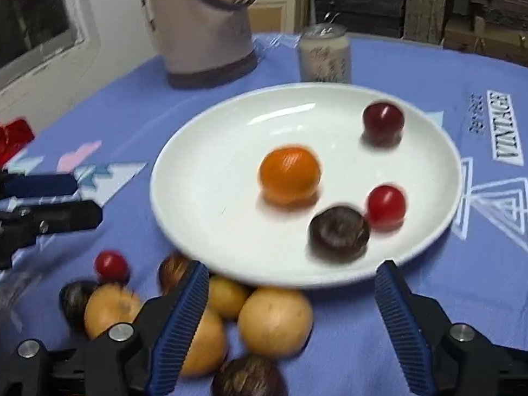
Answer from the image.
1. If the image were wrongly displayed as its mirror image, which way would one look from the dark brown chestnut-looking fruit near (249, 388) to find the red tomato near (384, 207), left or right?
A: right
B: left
B: left
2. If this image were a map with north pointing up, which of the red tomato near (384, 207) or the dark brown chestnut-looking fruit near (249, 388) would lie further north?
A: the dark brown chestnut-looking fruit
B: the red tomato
B: the red tomato
